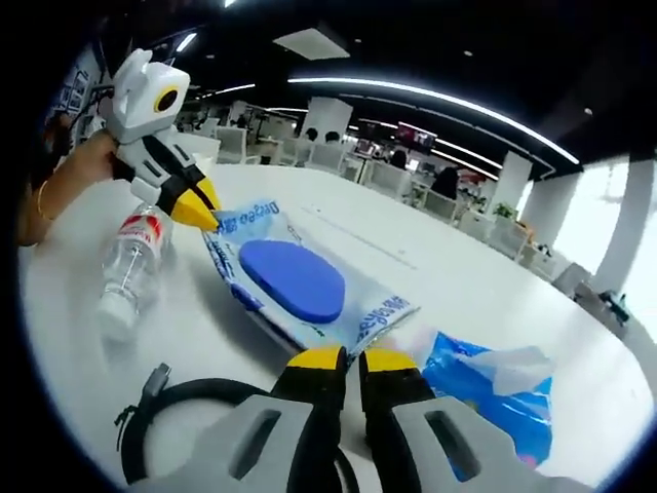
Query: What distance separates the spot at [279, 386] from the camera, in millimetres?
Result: 68 millimetres
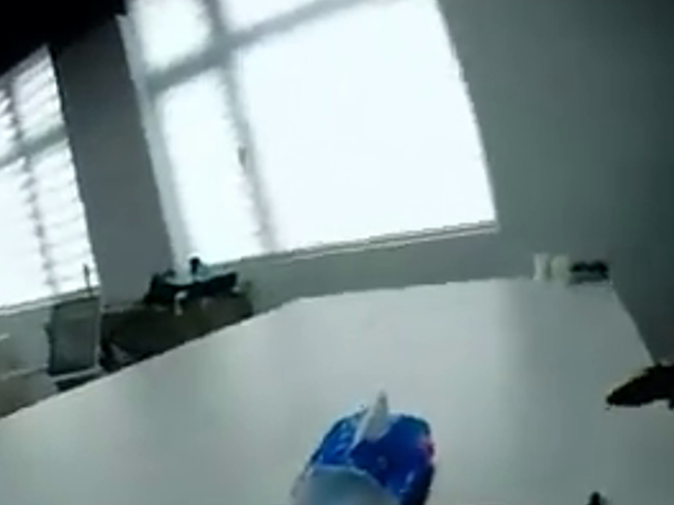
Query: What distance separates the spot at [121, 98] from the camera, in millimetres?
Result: 2895 millimetres
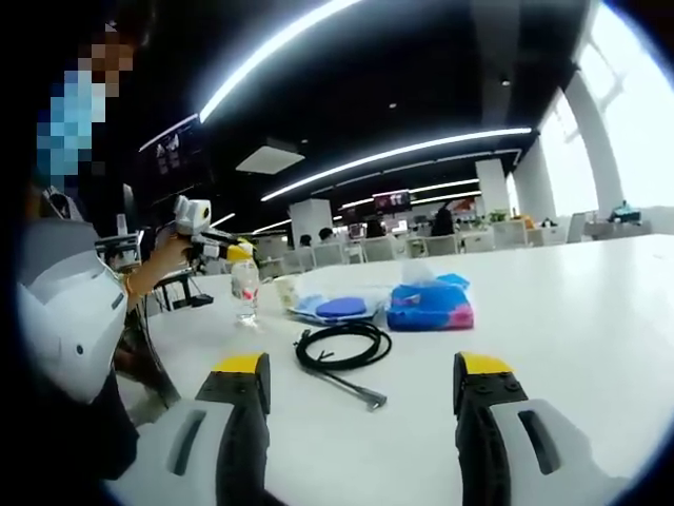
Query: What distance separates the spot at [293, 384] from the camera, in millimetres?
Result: 223 millimetres
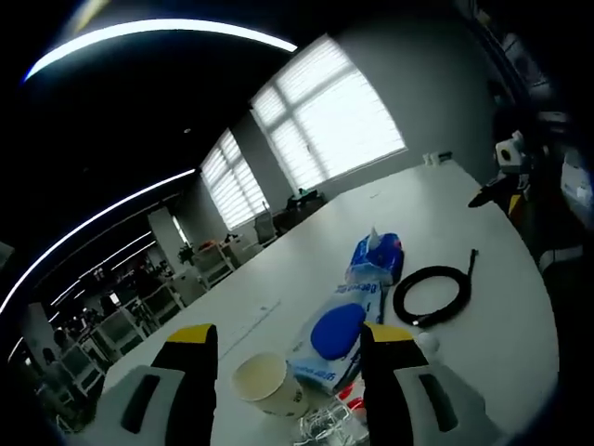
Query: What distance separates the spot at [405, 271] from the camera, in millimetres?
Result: 342 millimetres
